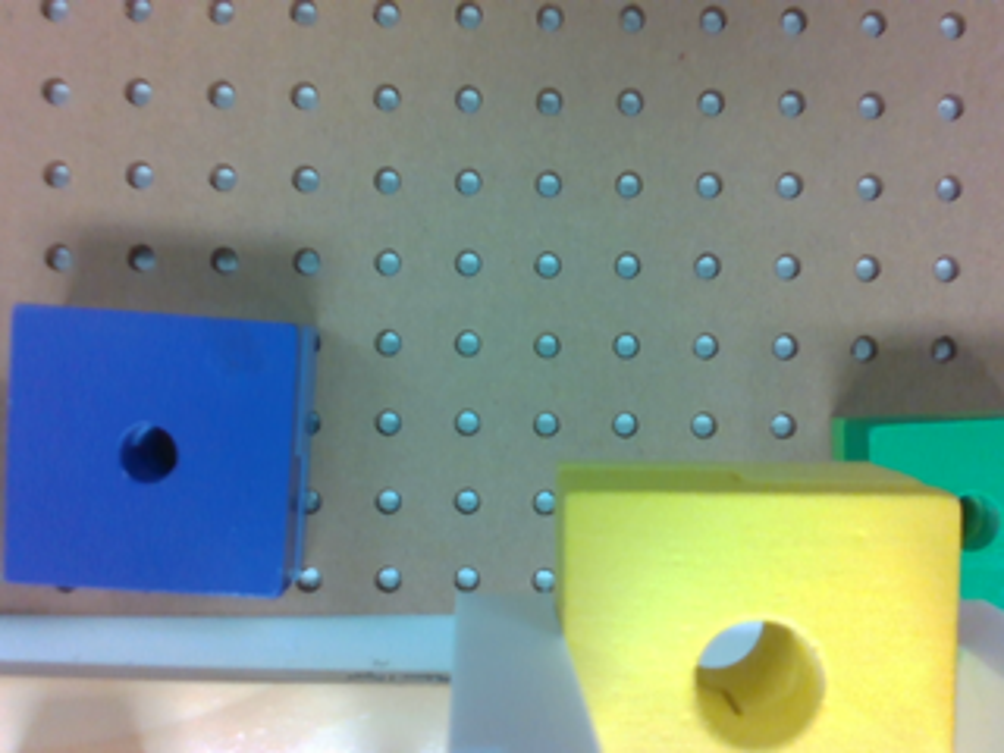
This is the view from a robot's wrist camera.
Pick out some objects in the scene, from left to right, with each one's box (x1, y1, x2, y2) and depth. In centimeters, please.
1. blue block: [6, 304, 317, 596], 29.2 cm
2. green block: [831, 417, 1004, 609], 28.2 cm

